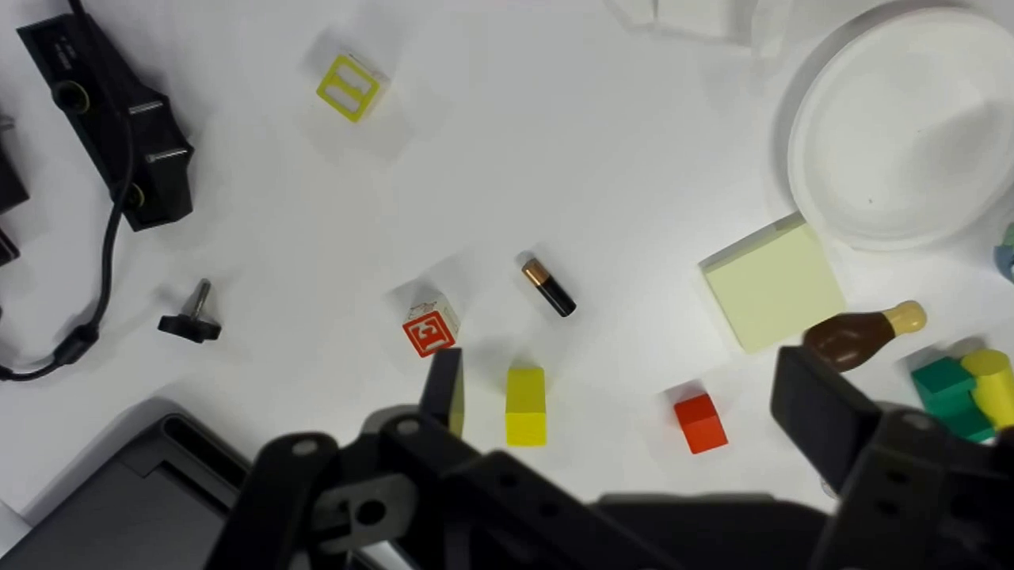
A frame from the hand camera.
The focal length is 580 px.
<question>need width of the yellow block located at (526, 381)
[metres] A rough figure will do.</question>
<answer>0.03</answer>
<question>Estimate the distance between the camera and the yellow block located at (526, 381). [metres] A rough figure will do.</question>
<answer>0.43</answer>
